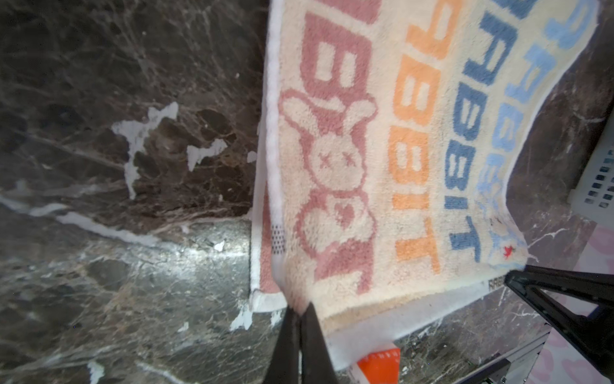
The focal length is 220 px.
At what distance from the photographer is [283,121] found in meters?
0.10

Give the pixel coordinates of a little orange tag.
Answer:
[378, 367]

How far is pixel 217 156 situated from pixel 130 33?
0.180ft

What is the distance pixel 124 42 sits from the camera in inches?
3.25

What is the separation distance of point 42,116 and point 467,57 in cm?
22.6

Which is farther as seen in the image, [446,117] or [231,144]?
[446,117]

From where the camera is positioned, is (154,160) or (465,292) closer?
(154,160)

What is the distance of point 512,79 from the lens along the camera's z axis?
0.18 metres

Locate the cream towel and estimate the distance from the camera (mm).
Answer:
[382,165], 131 mm

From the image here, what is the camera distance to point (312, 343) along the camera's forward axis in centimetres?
7.0

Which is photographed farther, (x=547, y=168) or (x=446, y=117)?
(x=547, y=168)

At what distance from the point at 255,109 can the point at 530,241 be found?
42.2cm

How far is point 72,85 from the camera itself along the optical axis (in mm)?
79

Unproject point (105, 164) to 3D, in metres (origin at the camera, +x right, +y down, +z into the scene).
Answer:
(-0.087, -0.011, 0.090)

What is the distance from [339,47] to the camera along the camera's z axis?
0.358ft

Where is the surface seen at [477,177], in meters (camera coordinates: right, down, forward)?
(0.142, -0.011, 0.188)

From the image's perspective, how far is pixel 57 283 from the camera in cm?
9.4

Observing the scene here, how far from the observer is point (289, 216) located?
0.326 feet

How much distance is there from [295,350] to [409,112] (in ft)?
0.44
